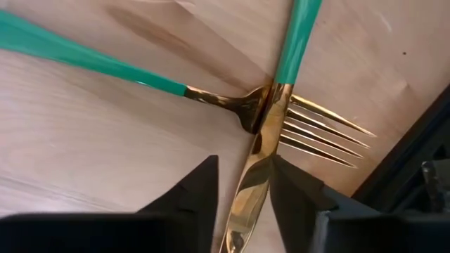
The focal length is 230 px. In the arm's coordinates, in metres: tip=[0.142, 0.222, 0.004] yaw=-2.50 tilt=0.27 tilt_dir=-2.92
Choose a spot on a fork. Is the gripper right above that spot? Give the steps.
Fork: at (25, 39)
Going straight down, the gripper lands at: (238, 150)
Error right in the image ~ -0.079 m
Error up in the image ~ 0.056 m
Image right, in the arm's axes = (cos(yaw), sin(yaw)) = (cos(-2.50), sin(-2.50)) = (-0.801, -0.598)
Image up, in the arm's axes = (-sin(yaw), cos(yaw)) = (0.598, -0.801)
Move = error right * image right + error up * image up = -0.079 * (-0.801, -0.598) + 0.056 * (0.598, -0.801) = (0.097, 0.002) m
Goal = tip + move = (0.142, 0.222) + (0.097, 0.002) = (0.239, 0.224) m
Distance to move = sqrt(0.097**2 + 0.002**2) = 0.097 m
Lined up (within 0.02 m)? 0.097 >= 0.02, so no
